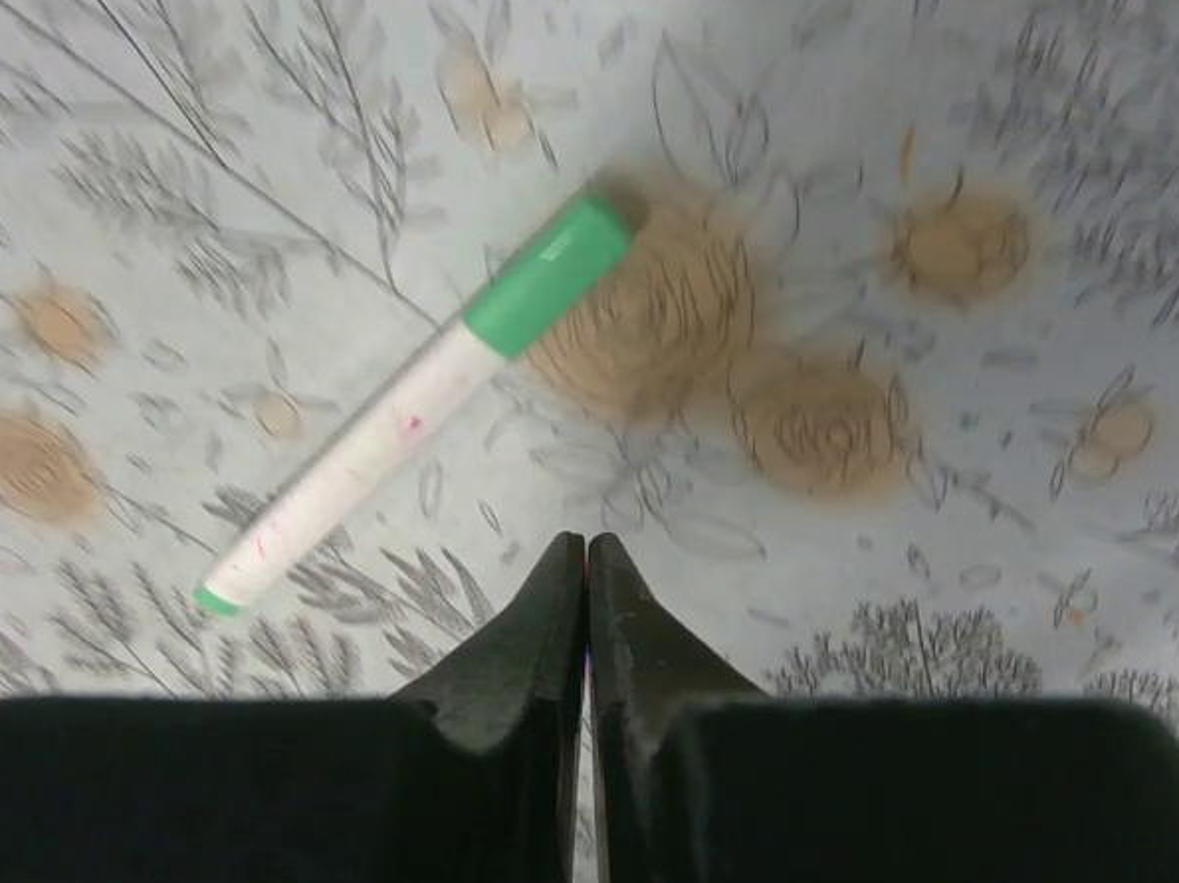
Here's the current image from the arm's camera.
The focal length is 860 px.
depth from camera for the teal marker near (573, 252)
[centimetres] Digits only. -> 14
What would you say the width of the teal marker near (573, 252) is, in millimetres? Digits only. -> 12
